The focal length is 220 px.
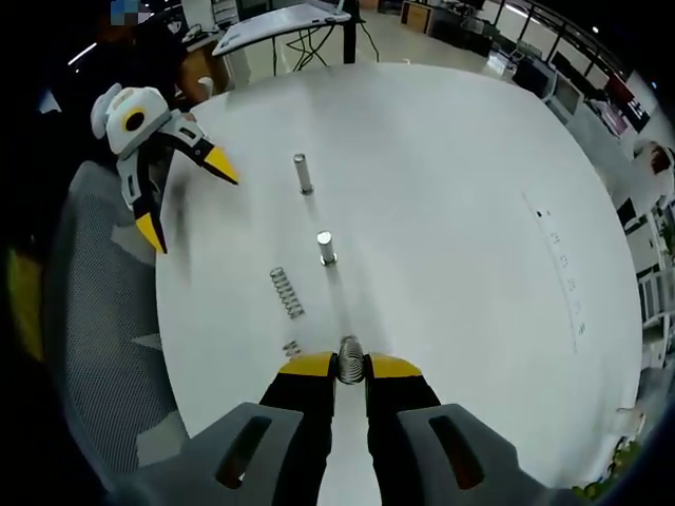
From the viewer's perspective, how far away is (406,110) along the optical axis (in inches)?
12.67

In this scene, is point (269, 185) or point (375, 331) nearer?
point (375, 331)

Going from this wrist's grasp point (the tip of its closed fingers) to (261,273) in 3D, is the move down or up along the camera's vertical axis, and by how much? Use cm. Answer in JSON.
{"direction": "up", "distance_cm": 4.4}

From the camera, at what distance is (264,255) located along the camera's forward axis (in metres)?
0.232

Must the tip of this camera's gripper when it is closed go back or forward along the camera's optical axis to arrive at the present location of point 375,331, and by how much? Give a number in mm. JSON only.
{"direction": "forward", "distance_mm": 83}

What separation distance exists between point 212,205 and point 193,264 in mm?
83

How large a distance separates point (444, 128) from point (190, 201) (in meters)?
0.420

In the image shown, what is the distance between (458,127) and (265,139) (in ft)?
1.082

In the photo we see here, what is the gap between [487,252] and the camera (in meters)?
0.237

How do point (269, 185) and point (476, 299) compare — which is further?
point (269, 185)

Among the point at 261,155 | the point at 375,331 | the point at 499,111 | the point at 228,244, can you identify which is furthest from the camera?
the point at 499,111

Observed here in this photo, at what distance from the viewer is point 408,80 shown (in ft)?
1.205

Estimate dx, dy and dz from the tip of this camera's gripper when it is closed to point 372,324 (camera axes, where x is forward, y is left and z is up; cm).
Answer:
(8.5, -2.2, -0.4)

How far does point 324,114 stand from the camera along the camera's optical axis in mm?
312

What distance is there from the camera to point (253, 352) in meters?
0.199

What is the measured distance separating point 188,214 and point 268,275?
16.0 cm

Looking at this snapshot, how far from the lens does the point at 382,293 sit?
0.725 feet

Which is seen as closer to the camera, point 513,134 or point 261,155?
point 261,155

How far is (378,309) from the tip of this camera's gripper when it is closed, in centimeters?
9.5

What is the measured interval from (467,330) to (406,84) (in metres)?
0.471

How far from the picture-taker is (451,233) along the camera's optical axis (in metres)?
0.244

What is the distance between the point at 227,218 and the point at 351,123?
0.230 m

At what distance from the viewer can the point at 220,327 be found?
0.206 m

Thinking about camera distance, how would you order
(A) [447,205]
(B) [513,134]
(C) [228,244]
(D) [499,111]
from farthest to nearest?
(D) [499,111], (B) [513,134], (A) [447,205], (C) [228,244]

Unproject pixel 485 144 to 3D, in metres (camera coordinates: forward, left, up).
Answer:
(0.304, -0.248, 0.200)

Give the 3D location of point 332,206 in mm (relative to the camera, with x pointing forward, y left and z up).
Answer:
(253, 15, 59)

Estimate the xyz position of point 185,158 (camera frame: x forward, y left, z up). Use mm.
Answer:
(289, 282, 173)
